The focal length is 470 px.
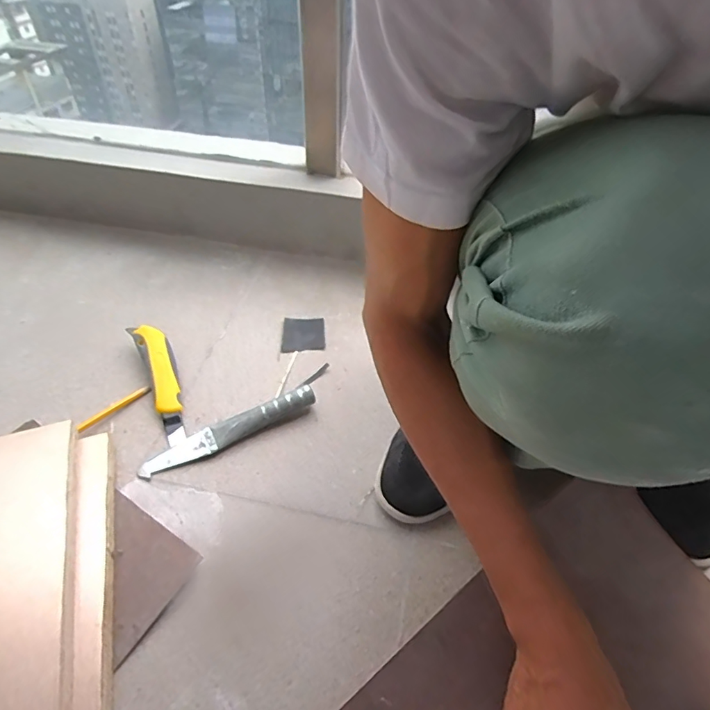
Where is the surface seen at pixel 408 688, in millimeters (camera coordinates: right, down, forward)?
(39, 240, 339)

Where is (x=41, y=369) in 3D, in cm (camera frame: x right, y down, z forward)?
(-40.9, 1.9, 61.5)

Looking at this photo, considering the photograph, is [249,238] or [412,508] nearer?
[412,508]

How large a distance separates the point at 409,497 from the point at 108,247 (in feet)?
2.190

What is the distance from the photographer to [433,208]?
22.7cm

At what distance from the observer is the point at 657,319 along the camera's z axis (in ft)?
0.397

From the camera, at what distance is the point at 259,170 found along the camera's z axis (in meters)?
0.766

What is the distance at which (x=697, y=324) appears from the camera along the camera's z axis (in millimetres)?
118

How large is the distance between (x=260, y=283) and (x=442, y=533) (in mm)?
463

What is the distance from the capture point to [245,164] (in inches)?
30.52

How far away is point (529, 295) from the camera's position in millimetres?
147

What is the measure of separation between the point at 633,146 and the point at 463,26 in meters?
0.073

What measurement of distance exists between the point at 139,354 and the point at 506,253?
1.857 ft

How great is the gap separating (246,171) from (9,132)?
45.3 cm

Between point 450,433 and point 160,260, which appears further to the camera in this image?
point 160,260

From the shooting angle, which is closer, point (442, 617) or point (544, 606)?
point (544, 606)

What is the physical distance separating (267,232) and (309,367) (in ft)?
0.932

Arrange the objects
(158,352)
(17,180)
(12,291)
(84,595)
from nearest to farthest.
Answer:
(84,595), (158,352), (12,291), (17,180)

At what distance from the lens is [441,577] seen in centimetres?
43.8

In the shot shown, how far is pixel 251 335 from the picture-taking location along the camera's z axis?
26.08 inches

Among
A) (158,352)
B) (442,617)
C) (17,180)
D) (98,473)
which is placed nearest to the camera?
(442,617)

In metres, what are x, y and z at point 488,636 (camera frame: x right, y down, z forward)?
(0.104, 0.219, 0.368)

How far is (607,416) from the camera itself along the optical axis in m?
0.137
